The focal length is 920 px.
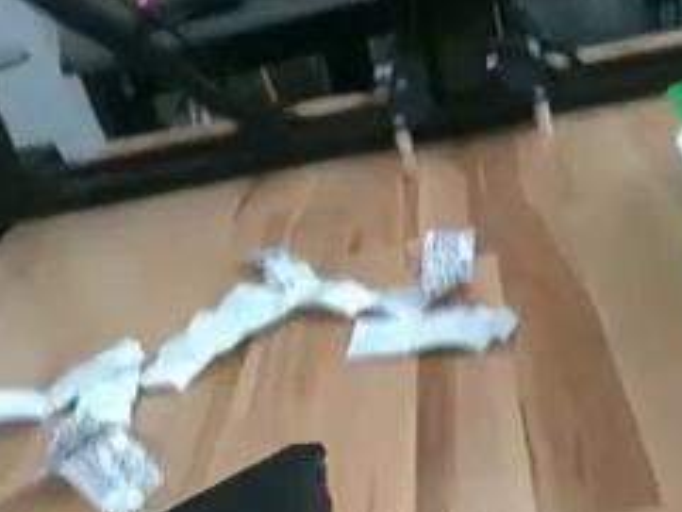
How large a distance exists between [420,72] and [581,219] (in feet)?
0.878

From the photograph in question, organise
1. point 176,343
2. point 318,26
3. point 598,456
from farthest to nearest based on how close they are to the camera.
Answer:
1. point 318,26
2. point 176,343
3. point 598,456

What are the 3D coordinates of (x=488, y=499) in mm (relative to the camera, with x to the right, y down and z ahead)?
(54, 90, 329)

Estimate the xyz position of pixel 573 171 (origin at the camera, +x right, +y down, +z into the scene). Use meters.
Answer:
(0.154, -0.057, 0.595)

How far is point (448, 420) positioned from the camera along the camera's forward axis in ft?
1.248

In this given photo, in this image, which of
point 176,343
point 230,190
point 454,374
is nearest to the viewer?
point 454,374

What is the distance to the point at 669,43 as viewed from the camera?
2.502ft

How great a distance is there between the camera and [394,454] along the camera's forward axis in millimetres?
371

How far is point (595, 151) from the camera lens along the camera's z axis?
2.024 ft

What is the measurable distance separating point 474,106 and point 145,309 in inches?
11.56

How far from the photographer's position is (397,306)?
1.572ft

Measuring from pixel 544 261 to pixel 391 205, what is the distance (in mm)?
155

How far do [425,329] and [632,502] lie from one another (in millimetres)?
164

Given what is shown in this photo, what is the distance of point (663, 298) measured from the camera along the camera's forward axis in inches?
16.52

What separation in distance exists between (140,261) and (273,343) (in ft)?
0.607

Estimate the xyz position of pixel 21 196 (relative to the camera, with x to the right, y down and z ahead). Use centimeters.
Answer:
(-23.6, -4.3, 77.1)

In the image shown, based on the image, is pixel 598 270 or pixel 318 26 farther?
pixel 318 26

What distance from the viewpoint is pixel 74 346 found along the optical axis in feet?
1.797

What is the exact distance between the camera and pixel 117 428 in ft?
1.342

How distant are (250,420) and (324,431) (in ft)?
0.133

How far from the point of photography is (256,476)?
9.6cm

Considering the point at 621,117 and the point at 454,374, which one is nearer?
the point at 454,374
